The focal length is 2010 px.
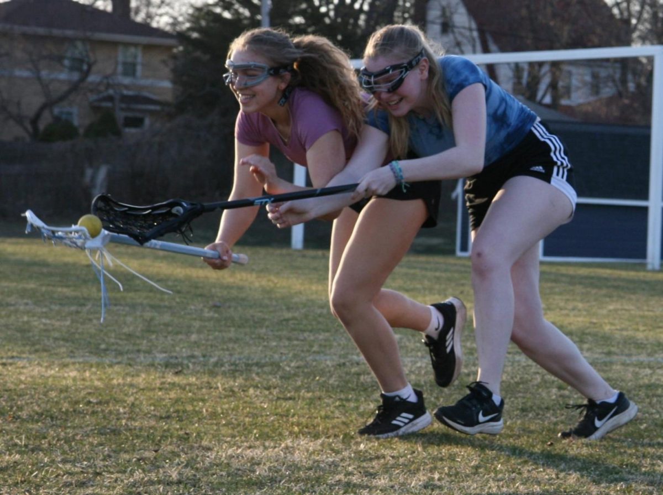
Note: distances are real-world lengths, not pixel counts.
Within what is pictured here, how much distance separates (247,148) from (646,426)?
209cm

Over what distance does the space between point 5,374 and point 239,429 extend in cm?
259

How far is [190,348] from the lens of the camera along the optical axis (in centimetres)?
1284

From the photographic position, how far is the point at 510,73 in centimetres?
7087

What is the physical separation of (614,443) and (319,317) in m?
8.43

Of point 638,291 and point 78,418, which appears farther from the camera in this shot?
point 638,291

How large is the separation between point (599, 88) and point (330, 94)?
64928 mm

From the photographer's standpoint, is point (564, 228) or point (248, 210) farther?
point (564, 228)

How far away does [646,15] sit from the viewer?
213ft

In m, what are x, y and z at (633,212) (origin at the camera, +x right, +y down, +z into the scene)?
(5.88, -0.68, 39.22)

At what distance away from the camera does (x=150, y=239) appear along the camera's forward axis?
691cm

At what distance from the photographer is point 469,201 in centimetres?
831

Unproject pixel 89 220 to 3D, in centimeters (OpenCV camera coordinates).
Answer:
(-81, -9, 673)

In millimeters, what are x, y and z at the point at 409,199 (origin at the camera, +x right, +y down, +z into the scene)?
(302, -185, 7844)

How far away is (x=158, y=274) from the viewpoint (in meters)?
23.8

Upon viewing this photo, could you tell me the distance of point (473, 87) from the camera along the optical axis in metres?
7.40

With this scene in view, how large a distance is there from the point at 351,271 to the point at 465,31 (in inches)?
2753

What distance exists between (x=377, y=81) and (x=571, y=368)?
61.1 inches

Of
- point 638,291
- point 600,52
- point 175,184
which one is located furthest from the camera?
point 175,184

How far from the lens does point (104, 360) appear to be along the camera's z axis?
11594mm

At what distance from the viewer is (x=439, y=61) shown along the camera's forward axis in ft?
25.1

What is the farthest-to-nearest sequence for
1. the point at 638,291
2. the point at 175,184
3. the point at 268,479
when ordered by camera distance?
the point at 175,184 > the point at 638,291 > the point at 268,479

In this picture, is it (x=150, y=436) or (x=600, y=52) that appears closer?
(x=150, y=436)
